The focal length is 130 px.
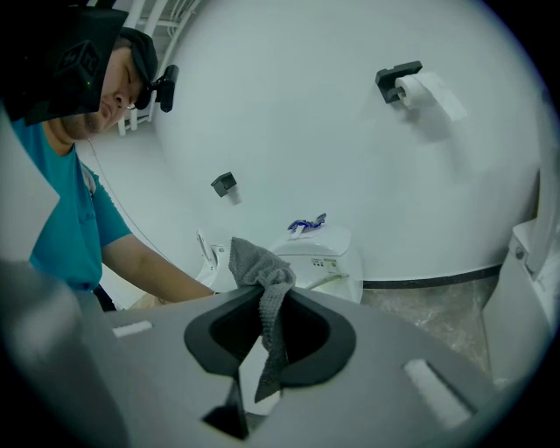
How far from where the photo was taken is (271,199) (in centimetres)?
85.6

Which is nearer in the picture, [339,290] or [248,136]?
[339,290]

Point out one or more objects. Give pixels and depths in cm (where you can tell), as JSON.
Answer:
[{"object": "toilet roll", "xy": [421, 87]}, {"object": "grey cloth", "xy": [262, 280], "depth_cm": 9.7}]

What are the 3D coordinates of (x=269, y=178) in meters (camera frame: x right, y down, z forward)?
(-0.051, -0.252, 0.781)

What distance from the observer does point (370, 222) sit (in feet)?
1.91

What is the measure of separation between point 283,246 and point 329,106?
2.071 feet

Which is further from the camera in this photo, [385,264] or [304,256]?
[385,264]

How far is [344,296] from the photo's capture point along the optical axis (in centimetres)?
44.5

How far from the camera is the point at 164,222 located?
1.38 meters

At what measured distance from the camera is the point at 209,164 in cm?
99.1

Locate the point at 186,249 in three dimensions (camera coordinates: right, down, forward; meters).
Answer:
(-1.222, 0.395, 1.538)

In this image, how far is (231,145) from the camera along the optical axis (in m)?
0.79

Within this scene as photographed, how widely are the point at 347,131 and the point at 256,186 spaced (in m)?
0.62

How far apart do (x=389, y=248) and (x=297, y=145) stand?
72.3 cm

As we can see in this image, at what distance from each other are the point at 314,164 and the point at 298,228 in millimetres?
320

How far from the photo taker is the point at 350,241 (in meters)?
0.46

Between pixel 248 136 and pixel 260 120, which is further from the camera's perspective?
pixel 248 136

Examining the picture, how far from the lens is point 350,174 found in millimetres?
532
